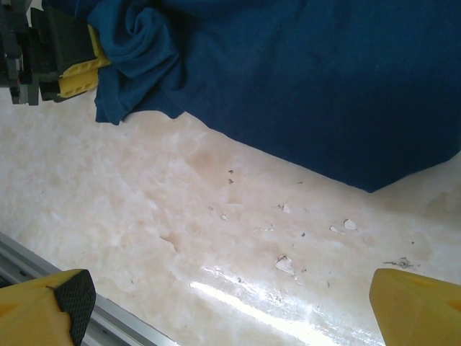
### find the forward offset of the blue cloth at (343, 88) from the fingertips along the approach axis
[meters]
About 0.147 m.

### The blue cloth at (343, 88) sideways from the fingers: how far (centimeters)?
Approximately 8.3 cm right.

